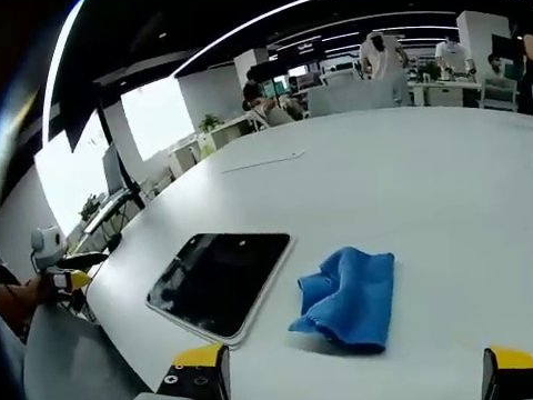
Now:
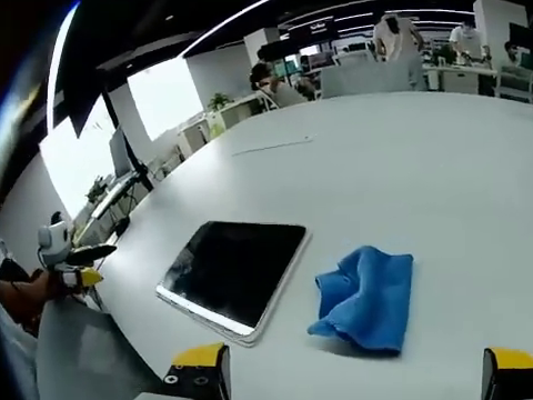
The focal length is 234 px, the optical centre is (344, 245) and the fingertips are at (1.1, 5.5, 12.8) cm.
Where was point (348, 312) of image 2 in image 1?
[328, 307]
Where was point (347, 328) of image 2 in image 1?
[326, 322]
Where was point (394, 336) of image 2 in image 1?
[377, 331]
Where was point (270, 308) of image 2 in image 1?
[253, 312]
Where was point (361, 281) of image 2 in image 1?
[341, 279]
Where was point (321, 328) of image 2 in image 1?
[302, 324]
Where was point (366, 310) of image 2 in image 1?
[347, 305]
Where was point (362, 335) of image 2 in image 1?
[343, 329]
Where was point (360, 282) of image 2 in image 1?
[340, 280]
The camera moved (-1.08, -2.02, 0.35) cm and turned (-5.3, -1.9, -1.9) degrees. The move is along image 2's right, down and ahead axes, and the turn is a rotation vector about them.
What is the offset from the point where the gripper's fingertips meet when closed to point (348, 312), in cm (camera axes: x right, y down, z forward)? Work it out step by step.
In image 1: (328, 307)
Lens distortion: small
With the camera's turn undone = (328, 307) rotated by (5.3, 1.9, 1.9) degrees = (334, 284)
Shift in y = 284 - 312 = -28 px
Pixels from centre = 284 - 245 = 39 px
Depth = (focal length * move down - pixels from centre * move ahead) / shift = (234 * (-2.02) - 39 * 0.35) / (-28) = (-472.68 - 13.65) / (-28) = -486.33 / (-28) = 17.4 cm
Right of the camera ≈ 0.3 cm
Down from the camera ≈ 5.2 cm
Offset = (right, down, depth) - fingertips = (0.3, 5.2, 17.4) - (1.1, 5.5, 12.8) = (-0.8, -0.3, 4.6) cm
Between the fingers? no
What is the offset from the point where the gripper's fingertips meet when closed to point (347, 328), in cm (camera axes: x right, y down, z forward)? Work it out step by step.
In image 1: (326, 322)
Lens distortion: small
With the camera's turn undone = (326, 322) rotated by (5.3, 1.9, 1.9) degrees = (332, 298)
Shift in y = 298 - 328 = -30 px
Pixels from centre = 298 - 245 = 53 px
Depth = (focal length * move down - pixels from centre * move ahead) / shift = (234 * (-2.02) - 53 * 0.35) / (-30) = (-472.68 - 18.55) / (-30) = -491.23 / (-30) = 16.4 cm
Right of the camera ≈ 0.2 cm
Down from the camera ≈ 6.1 cm
Offset = (right, down, depth) - fingertips = (0.2, 6.1, 16.4) - (1.1, 5.5, 12.8) = (-0.9, 0.6, 3.6) cm
Between the fingers? no
